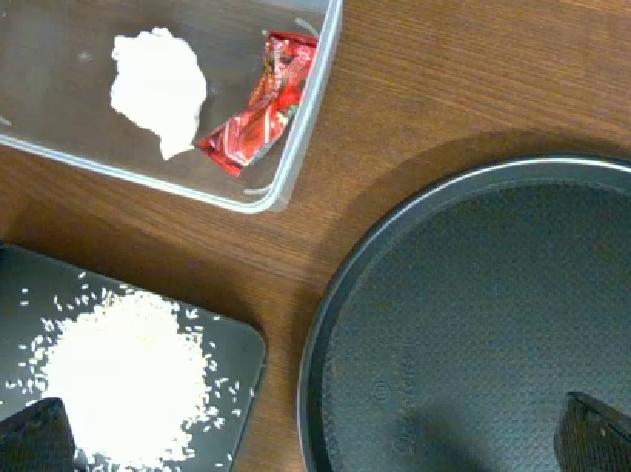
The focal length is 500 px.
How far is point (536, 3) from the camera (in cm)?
38.8
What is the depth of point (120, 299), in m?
0.404
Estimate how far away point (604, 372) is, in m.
0.361
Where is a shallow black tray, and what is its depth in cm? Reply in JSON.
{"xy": [510, 291], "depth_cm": 37.2}
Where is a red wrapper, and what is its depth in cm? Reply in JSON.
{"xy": [240, 142], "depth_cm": 37.6}
